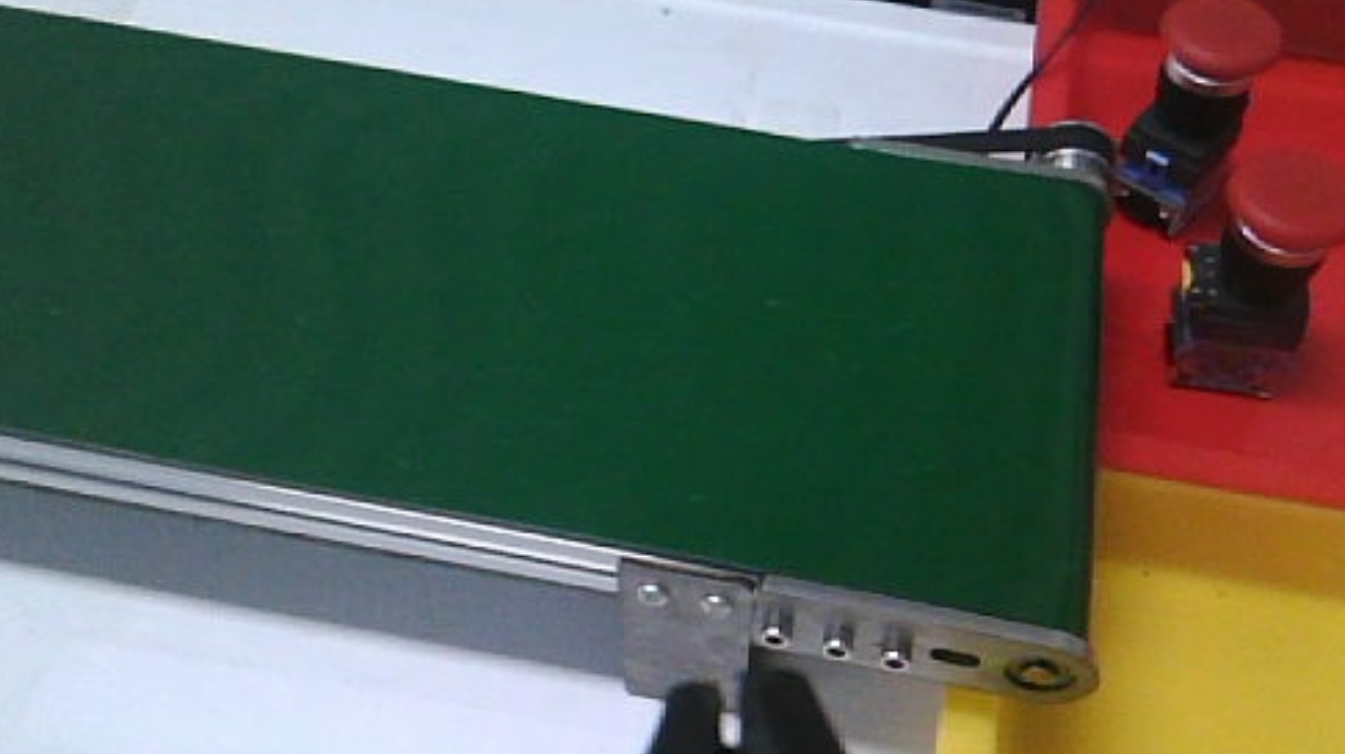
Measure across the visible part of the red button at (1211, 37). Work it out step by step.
Actual size ≈ 3.5 cm
Opposite edges: (1164, 37), (1280, 37)
Size in pixels = 1280 - 1164 = 116 px
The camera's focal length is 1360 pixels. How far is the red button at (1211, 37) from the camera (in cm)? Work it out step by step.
Distance = focal length · actual size / size in pixels = 1360 · 3.5 / 116 = 41.0 cm
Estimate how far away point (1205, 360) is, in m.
0.429
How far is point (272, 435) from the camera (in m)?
0.336
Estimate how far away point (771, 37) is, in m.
0.542
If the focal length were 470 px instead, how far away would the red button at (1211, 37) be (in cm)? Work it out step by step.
Distance = focal length · actual size / size in pixels = 470 · 3.5 / 116 = 14.2 cm
